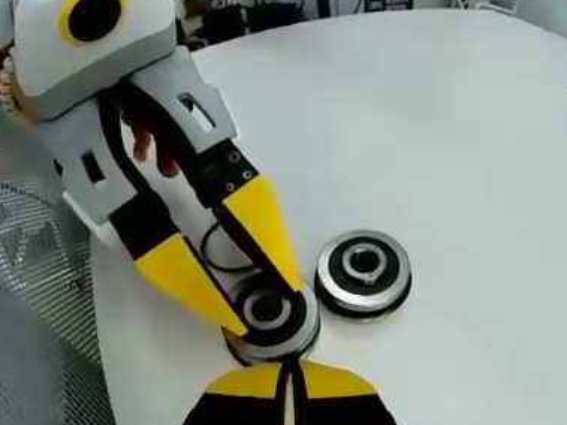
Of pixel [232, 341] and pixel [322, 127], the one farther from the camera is pixel [322, 127].
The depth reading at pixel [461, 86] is 11.6 in.
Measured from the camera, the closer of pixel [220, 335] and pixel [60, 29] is pixel [60, 29].
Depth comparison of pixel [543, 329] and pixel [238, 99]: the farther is pixel [238, 99].
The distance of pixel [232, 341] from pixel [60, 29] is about 5.5 in.
